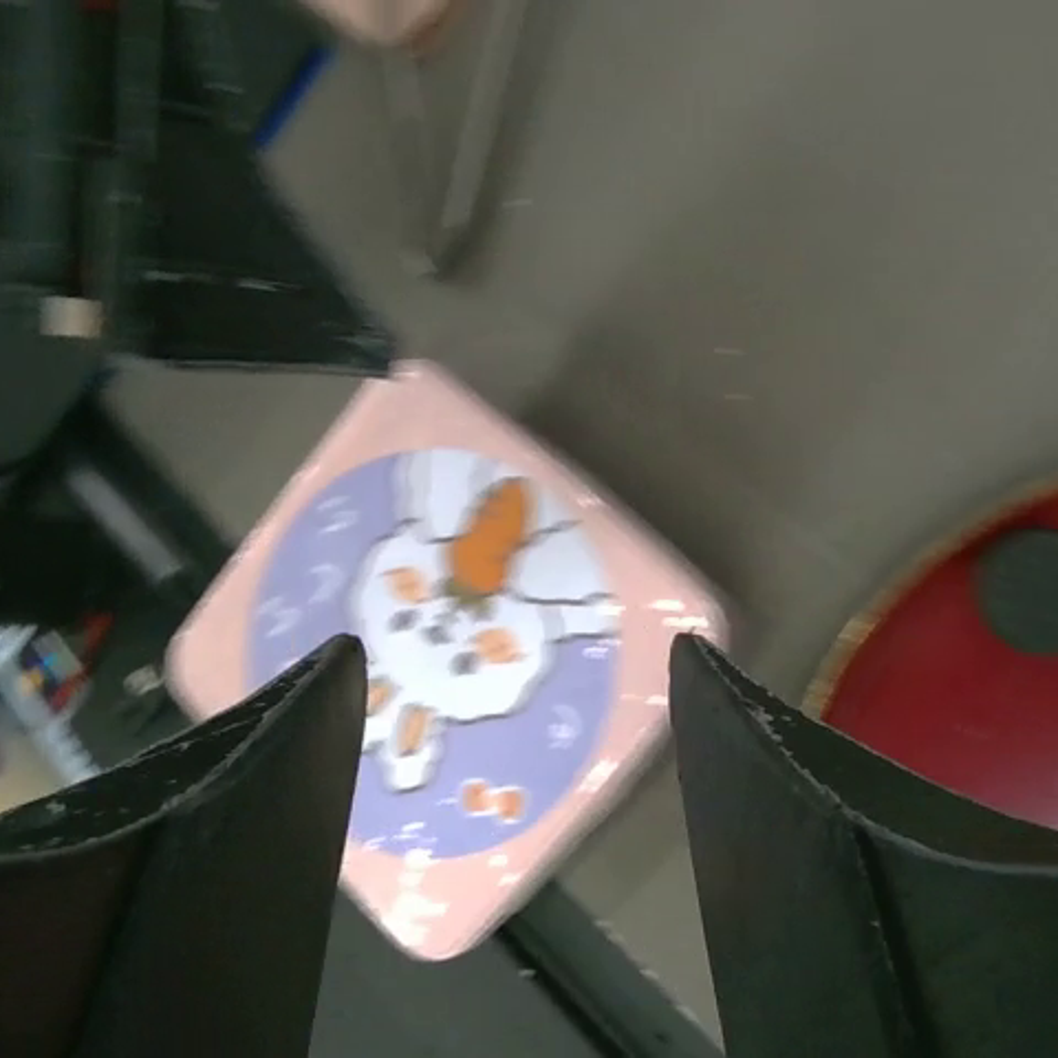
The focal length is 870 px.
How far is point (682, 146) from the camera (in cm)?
38.9
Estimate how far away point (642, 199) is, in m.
0.393
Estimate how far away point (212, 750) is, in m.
0.092
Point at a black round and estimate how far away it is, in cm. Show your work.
Pixel: (1045, 585)
Edge pixels: (1045, 530), (1045, 653)
Span in pixels = 653 - 530 = 123 px
True span ≈ 4.4 cm
Distance = focal length × true span / span in pixels = 870 × 4.4 / 123 = 31.1 cm
